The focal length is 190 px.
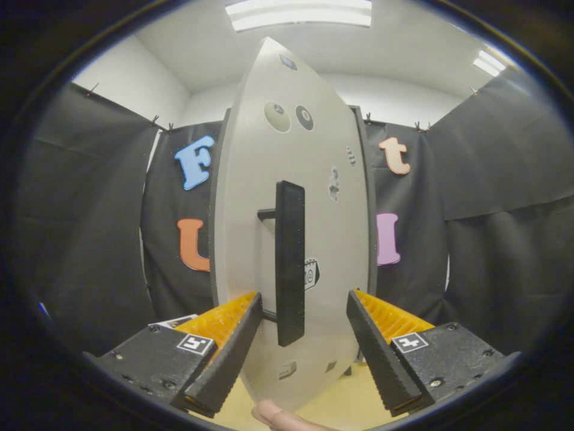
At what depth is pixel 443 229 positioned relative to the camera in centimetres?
86.2

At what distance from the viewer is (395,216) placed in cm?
94.3

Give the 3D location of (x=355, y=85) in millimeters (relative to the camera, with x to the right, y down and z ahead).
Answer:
(680, -1555, 1454)

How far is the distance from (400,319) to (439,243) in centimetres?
113.6

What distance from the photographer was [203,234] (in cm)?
93.3

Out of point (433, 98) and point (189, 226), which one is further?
point (433, 98)

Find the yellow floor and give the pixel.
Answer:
[329,401]

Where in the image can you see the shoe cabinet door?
(293, 239)

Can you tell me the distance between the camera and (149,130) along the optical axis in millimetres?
857

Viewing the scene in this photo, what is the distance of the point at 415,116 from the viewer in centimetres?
130.9

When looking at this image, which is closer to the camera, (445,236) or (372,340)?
(372,340)

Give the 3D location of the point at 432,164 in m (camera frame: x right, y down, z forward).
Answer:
(0.911, -0.373, 0.915)

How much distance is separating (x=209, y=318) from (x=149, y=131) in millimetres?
1306

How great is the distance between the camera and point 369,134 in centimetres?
101.8

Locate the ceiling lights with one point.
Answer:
(299, 13)

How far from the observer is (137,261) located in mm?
802

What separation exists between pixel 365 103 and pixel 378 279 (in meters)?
1.689

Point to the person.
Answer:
(275, 414)

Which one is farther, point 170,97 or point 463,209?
point 170,97

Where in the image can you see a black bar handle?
[290,263]

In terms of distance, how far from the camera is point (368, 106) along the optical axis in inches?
54.48

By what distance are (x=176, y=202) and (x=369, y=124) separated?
4.252ft
